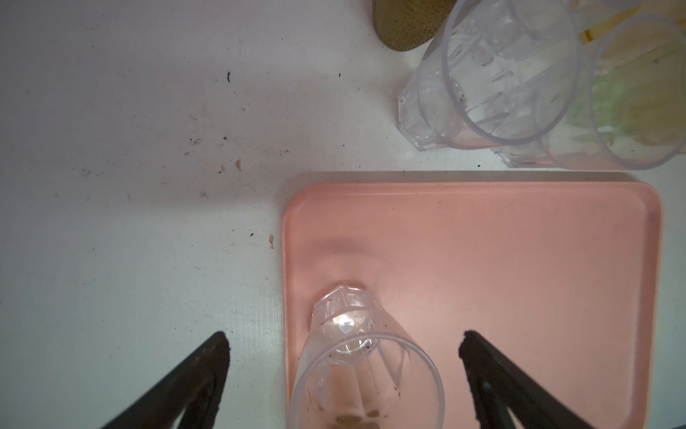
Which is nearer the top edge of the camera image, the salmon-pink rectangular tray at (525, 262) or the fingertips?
The salmon-pink rectangular tray at (525, 262)
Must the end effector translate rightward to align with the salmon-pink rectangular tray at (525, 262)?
Yes
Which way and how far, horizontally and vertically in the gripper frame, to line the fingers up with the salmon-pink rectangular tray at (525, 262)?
Right by 18.0 centimetres, then down by 6.1 centimetres
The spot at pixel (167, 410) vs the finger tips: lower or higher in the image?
Lower
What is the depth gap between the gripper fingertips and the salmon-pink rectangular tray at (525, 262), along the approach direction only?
12.7 centimetres
